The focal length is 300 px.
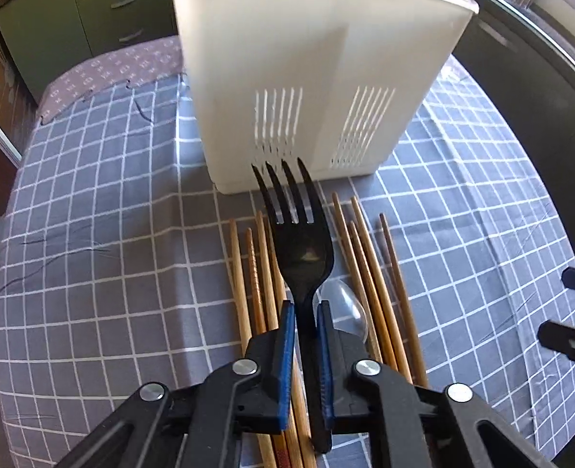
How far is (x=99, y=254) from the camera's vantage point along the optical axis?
0.189 metres

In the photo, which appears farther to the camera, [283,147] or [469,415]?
[283,147]

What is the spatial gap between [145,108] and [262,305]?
21.8 cm

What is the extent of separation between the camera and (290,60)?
0.115 meters

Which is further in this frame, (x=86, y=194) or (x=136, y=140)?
(x=136, y=140)

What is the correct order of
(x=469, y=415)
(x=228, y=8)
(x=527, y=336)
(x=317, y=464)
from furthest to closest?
(x=527, y=336) > (x=317, y=464) > (x=228, y=8) > (x=469, y=415)

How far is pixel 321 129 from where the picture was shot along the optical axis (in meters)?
0.167

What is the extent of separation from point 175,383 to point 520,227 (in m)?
0.329

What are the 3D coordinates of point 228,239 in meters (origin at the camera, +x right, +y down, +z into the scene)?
(-0.040, 0.004, 0.202)

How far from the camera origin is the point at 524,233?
0.753 ft

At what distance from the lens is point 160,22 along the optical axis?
1212mm

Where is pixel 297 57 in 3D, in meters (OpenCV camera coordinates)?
(0.004, -0.078, 0.114)

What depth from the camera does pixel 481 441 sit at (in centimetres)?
4.1

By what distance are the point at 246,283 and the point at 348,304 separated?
2.68 inches

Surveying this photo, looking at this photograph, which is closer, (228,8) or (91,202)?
(228,8)

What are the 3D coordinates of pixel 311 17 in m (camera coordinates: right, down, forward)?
(0.008, -0.086, 0.095)

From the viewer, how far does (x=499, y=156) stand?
0.884 ft

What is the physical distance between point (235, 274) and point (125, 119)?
0.192m

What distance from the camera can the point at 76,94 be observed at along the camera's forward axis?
25.9cm

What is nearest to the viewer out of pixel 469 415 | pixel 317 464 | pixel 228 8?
pixel 469 415

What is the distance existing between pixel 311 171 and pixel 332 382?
16.1cm

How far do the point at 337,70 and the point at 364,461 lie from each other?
0.750 ft

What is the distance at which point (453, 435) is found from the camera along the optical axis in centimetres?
4.7
